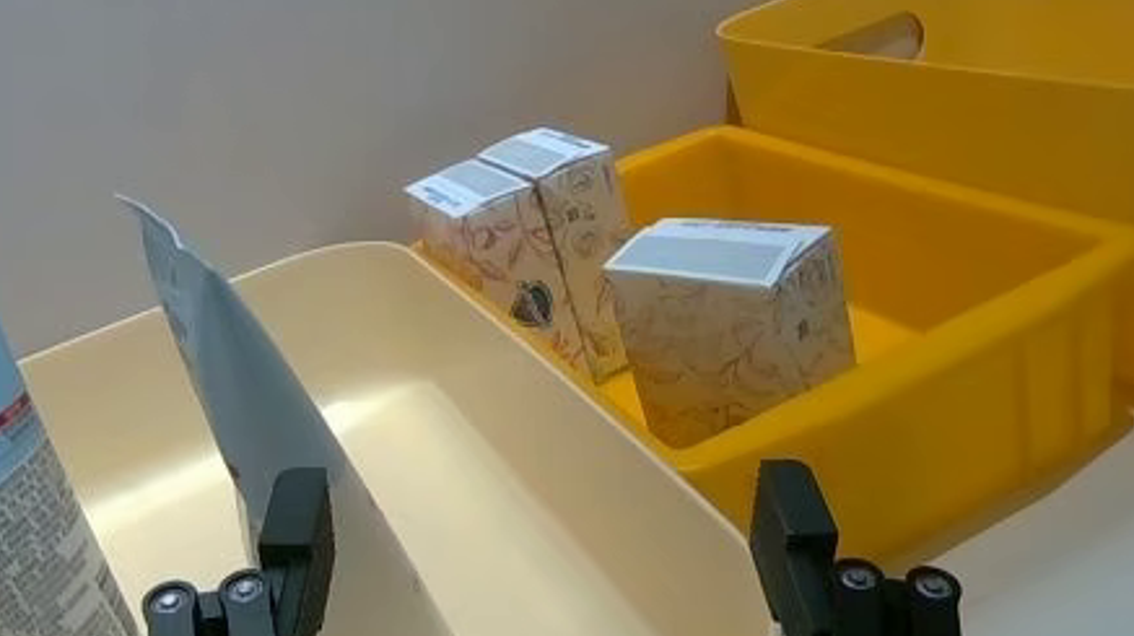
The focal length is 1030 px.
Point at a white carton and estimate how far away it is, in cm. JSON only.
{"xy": [733, 307], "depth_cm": 28.7}
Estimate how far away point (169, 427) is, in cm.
47.1
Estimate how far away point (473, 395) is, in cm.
40.9
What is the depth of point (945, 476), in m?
0.29
